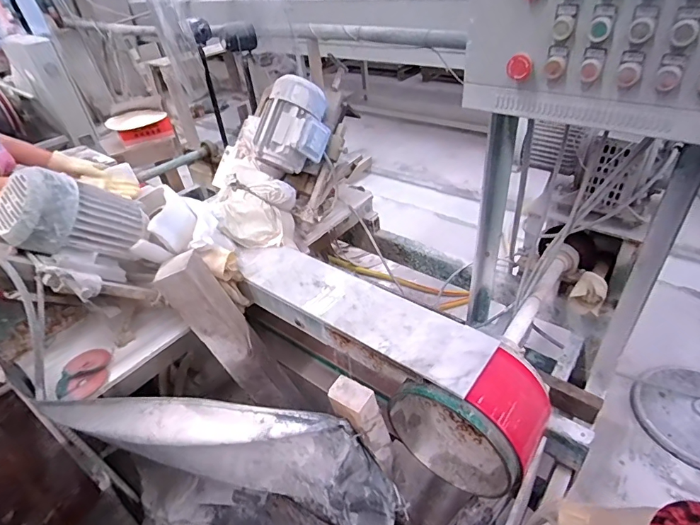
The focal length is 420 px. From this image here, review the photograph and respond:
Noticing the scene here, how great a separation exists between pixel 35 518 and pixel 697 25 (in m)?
1.692

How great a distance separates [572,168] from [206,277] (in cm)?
96.5

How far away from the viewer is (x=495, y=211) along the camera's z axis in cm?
107.6

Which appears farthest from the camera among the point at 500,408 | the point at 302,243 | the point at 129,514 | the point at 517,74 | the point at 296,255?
the point at 129,514

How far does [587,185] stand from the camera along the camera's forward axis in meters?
1.087

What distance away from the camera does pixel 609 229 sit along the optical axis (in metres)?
1.092

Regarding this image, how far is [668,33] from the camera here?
0.518 metres

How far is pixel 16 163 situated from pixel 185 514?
1.158 metres

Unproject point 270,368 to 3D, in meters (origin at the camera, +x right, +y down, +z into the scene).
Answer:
(-0.199, 0.267, 1.060)

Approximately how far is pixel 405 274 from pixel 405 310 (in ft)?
3.733

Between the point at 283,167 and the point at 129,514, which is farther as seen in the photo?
the point at 129,514

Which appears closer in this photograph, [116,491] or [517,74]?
[517,74]

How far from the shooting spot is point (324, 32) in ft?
7.382

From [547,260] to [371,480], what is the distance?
0.636 meters

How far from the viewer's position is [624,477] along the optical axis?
1258 millimetres

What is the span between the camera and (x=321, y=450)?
0.864m

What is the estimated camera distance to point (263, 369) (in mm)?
1028

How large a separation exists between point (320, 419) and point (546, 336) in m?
1.030

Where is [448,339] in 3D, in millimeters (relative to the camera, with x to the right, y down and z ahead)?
(189, 149, 800)

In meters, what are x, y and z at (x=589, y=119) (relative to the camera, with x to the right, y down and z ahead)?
(0.372, -0.220, 0.640)

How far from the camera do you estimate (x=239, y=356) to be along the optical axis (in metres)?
0.992

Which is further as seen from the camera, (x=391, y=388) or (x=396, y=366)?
(x=391, y=388)

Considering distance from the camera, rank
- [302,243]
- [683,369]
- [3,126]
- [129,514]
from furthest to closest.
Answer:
[3,126], [683,369], [129,514], [302,243]
